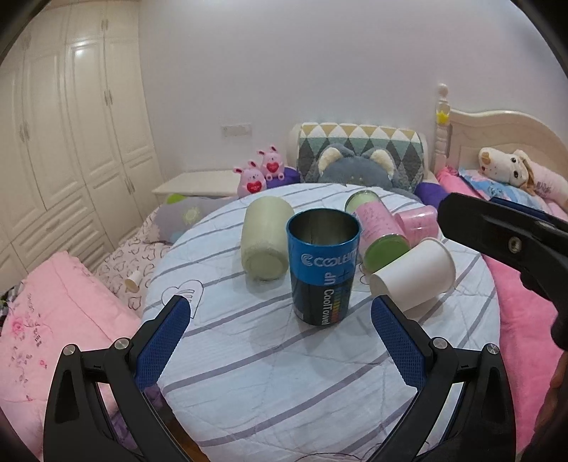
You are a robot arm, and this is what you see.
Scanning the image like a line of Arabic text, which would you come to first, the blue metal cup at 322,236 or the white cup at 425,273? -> The white cup.
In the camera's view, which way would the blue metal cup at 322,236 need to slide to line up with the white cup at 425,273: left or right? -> Right.
